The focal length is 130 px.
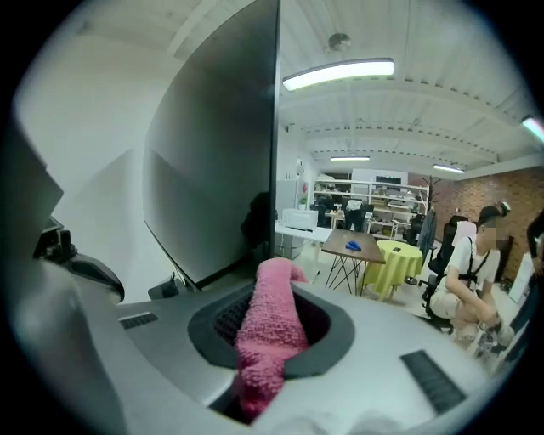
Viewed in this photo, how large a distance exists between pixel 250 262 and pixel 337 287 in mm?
1924

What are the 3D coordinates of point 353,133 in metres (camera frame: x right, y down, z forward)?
(1.907, -1.987, 2.481)

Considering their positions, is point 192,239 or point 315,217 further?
point 315,217

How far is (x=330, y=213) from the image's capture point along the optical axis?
3852 mm

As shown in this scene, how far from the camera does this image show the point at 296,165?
2.99 metres

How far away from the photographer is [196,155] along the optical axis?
17.3cm

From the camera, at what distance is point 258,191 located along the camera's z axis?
12.0cm

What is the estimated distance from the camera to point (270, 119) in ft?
0.33

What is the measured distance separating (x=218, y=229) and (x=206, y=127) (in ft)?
0.50

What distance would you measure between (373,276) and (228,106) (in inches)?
72.01

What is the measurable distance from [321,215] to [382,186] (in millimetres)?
2089

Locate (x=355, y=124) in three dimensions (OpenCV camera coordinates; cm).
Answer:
(179.9, -202.1, 217.7)

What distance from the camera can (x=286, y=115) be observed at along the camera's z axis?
2.30 meters

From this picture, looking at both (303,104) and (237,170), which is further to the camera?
(303,104)

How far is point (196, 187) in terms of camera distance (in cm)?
18.1

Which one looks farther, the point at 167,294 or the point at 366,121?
the point at 366,121

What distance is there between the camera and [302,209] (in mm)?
2005
